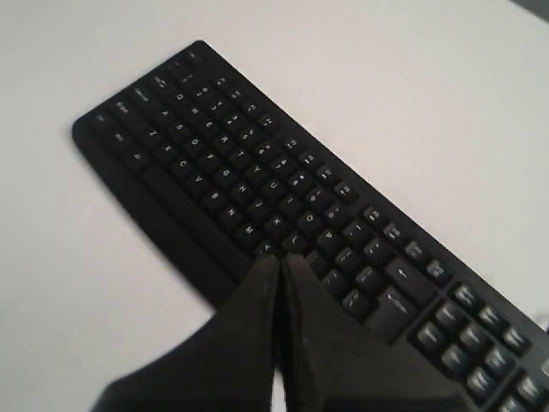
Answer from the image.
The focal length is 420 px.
L/R of the keyboard at pixel [224, 180] w.r.t. gripper: left
forward reach from the fingertips to the keyboard at pixel [224, 180]: 0.198m
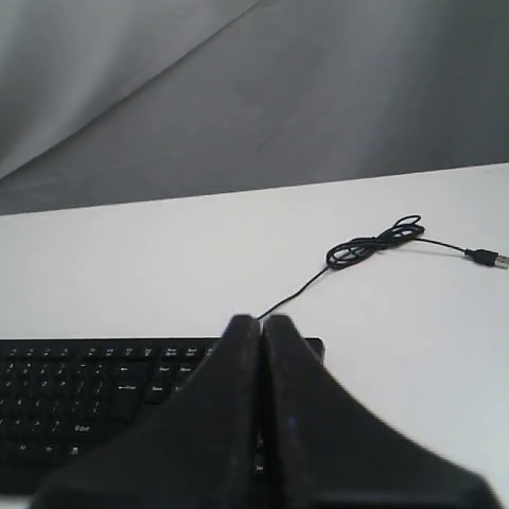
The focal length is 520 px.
L/R of the keyboard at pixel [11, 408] w.r.t. gripper: left
forward reach from the fingertips to the keyboard: 0.273m
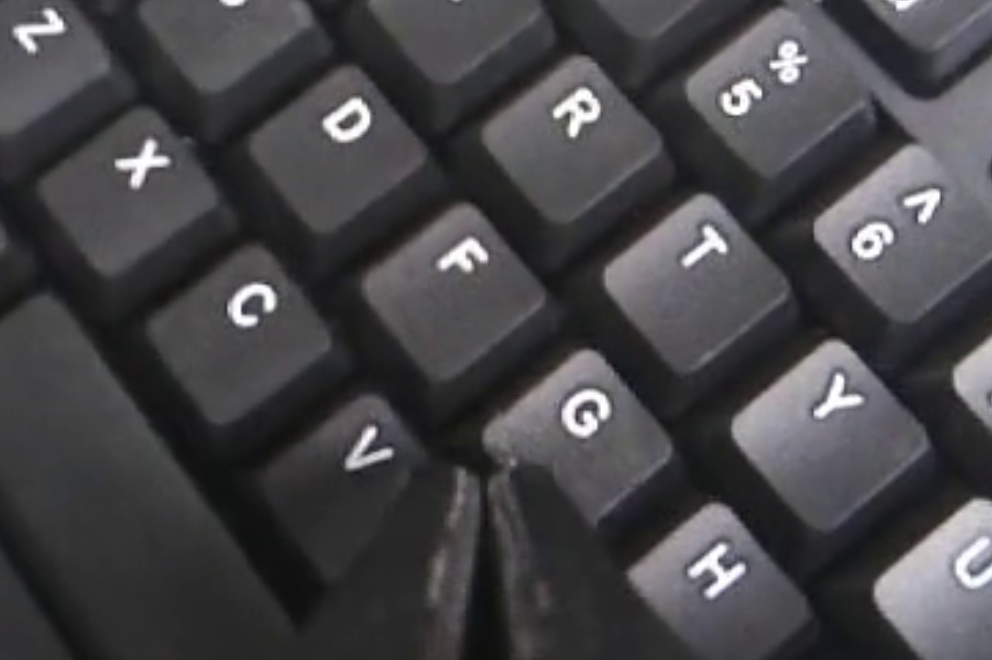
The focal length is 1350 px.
L/R of the keyboard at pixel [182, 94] w.r.t. gripper: left
forward reach from the fingertips to the keyboard: 0.036m
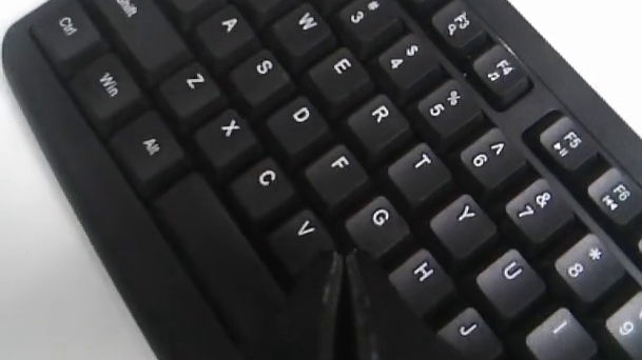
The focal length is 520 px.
L/R of the keyboard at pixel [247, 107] w.r.t. gripper: left
forward reach from the fingertips to the keyboard: 0.050m
